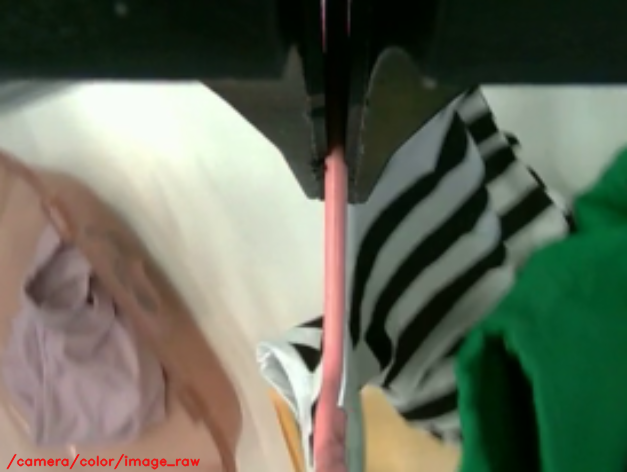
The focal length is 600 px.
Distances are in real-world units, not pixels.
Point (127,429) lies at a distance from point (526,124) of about 0.472 metres.
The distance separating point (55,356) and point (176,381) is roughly 0.174 metres.
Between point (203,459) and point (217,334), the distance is 0.136 metres.
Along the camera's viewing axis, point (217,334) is 0.580 metres out.
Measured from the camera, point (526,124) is 0.430 metres away.
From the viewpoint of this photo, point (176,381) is 0.469 metres away.
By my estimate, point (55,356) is 0.572 metres from the camera.
